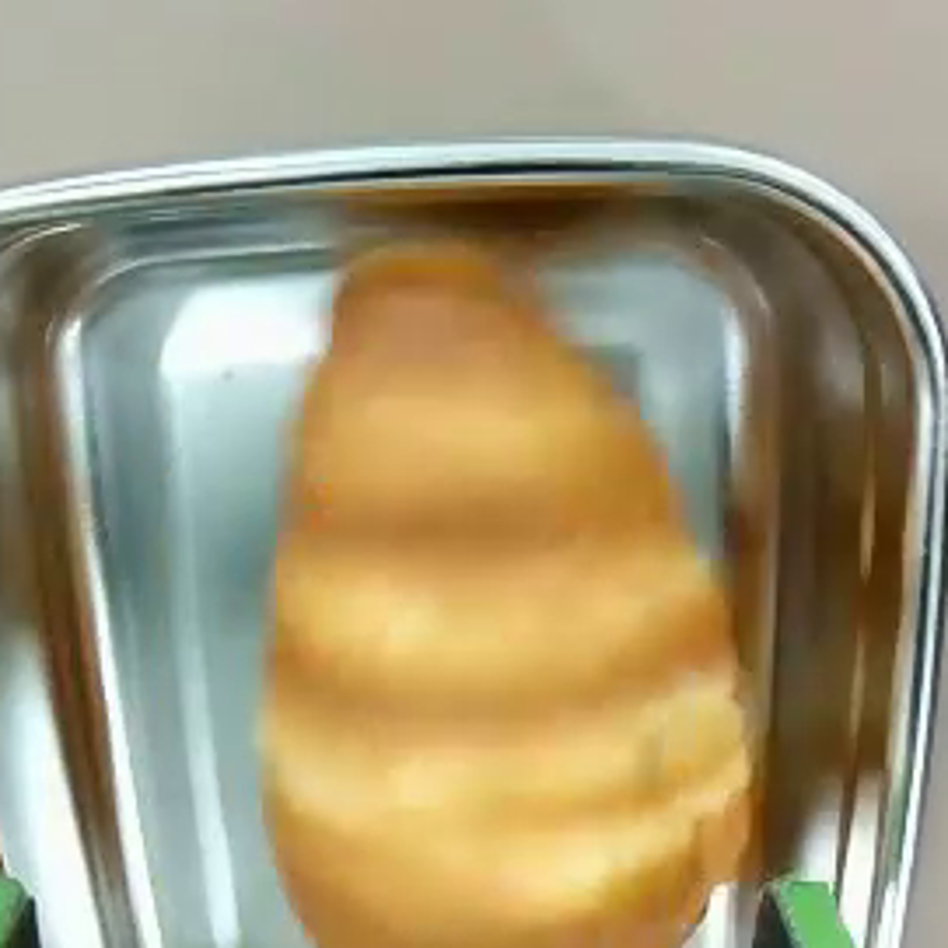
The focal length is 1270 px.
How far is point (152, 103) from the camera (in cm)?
17.9
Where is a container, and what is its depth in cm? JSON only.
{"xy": [75, 365], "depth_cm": 18.4}
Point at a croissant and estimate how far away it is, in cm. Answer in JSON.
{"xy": [508, 785], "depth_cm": 14.5}
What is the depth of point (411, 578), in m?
0.142
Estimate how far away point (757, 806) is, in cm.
19.9
